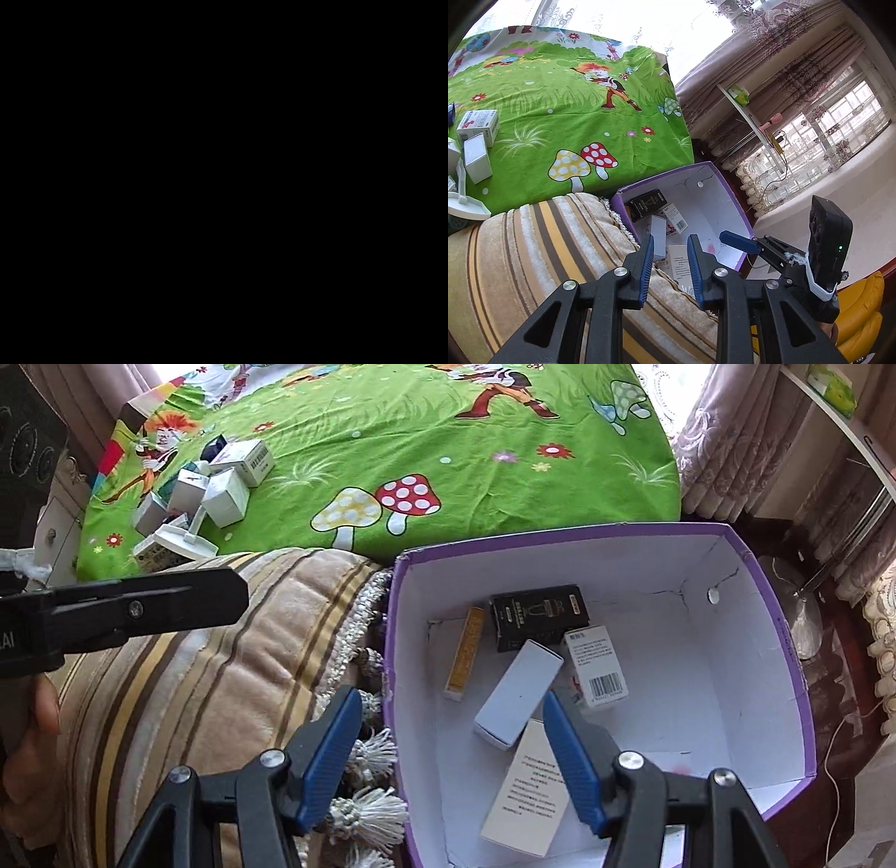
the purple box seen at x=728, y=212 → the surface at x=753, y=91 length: 138cm
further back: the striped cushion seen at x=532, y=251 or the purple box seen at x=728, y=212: the purple box
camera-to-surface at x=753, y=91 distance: 123cm
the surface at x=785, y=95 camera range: 107cm
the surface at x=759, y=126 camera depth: 99cm
